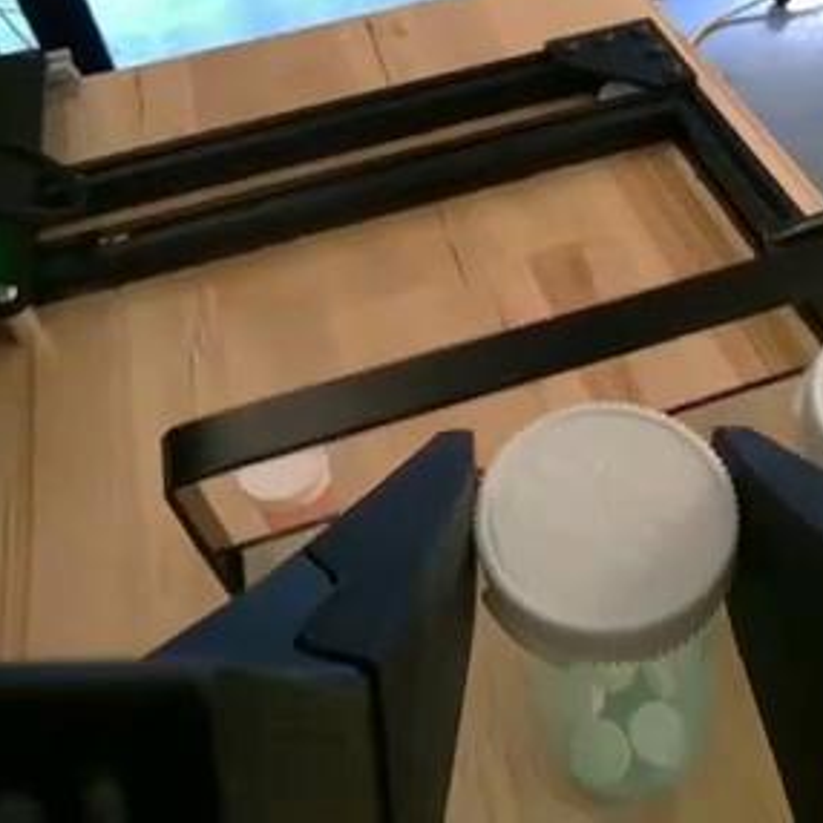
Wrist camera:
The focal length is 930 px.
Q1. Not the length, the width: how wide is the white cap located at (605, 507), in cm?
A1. About 2.5 centimetres across.

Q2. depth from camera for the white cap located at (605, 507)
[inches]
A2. 3.6 inches or so.

